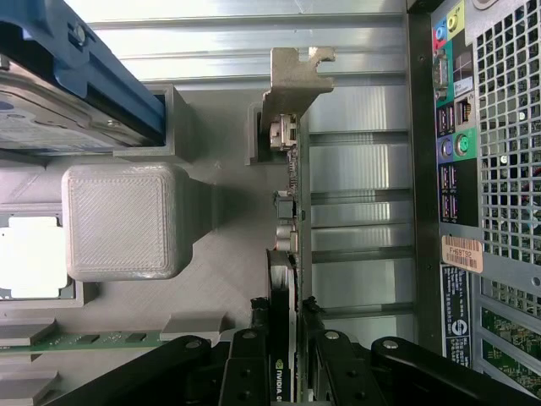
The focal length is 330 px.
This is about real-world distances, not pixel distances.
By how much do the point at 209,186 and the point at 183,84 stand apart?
0.072 meters

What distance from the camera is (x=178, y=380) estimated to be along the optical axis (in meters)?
0.091

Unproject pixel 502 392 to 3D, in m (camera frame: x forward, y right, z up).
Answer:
(0.075, 0.053, -0.042)

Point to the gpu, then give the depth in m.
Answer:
(283, 271), 0.141 m

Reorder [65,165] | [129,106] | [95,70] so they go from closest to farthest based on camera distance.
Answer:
1. [95,70]
2. [129,106]
3. [65,165]

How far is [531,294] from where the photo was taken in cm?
14.5

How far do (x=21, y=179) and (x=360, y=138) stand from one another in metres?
0.224

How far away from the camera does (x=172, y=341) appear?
9.9 cm

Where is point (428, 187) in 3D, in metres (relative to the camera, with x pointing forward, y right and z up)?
(0.211, 0.101, 0.012)

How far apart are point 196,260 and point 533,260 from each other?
18.1cm

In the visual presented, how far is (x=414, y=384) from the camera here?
0.089m

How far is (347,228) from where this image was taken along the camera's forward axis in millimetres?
229

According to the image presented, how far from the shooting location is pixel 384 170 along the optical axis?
228 mm

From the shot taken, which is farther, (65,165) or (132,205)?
(65,165)

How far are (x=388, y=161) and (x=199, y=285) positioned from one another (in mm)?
153

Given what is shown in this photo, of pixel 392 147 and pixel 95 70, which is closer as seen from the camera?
pixel 95 70

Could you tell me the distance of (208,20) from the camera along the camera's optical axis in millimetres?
222

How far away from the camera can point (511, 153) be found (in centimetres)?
15.1
